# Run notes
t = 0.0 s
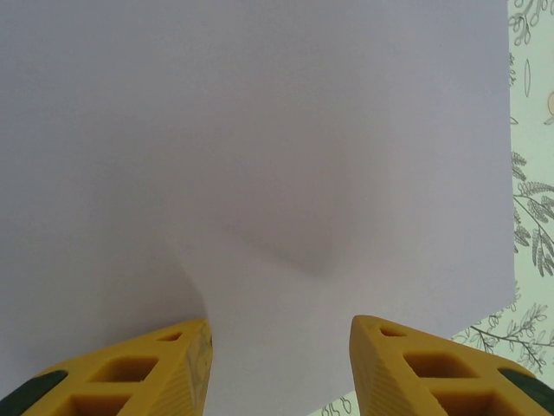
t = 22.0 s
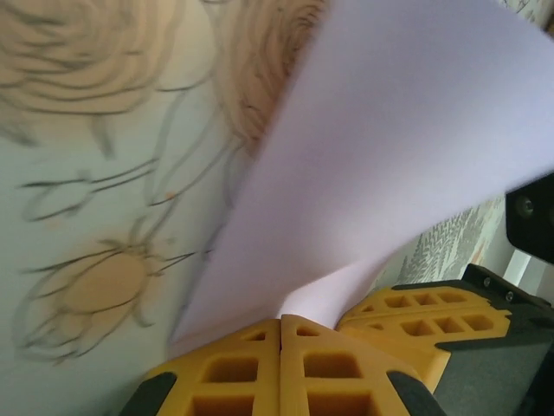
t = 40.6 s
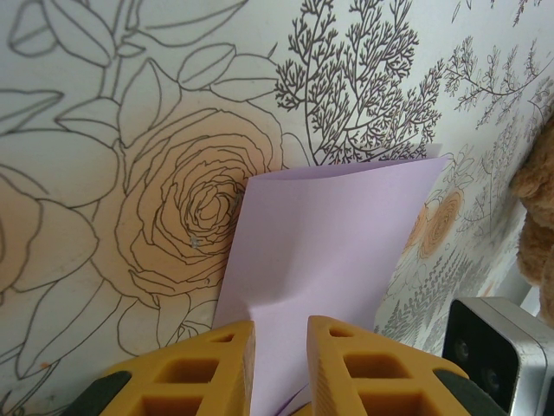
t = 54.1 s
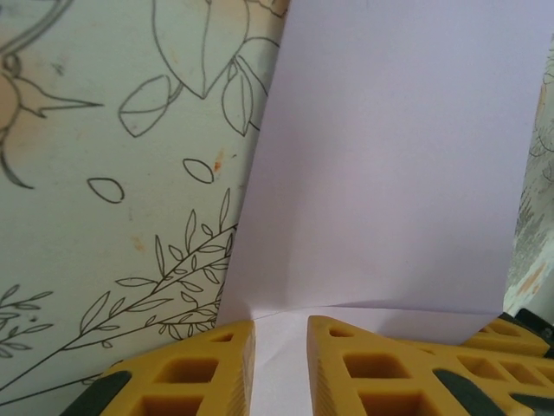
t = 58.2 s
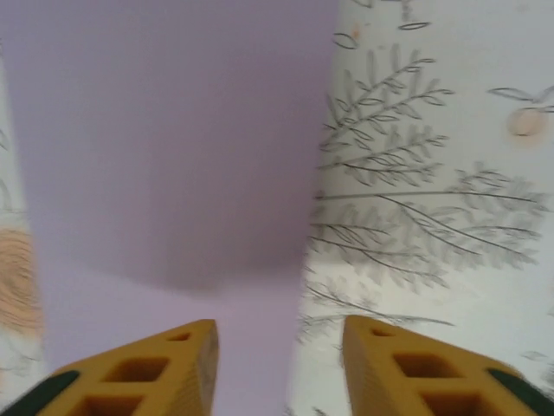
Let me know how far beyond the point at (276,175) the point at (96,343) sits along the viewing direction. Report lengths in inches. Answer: 1.0 inches.
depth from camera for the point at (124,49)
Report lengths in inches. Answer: 4.0 inches.
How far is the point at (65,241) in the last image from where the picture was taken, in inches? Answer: 4.8 inches.
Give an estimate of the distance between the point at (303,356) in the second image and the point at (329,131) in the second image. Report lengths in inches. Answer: 1.8 inches.
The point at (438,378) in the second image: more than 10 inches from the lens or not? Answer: No.
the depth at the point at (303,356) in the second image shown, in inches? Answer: 2.7 inches.
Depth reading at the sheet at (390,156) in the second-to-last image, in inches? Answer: 3.5 inches.
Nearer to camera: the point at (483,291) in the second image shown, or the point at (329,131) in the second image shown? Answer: The point at (329,131) in the second image shown.
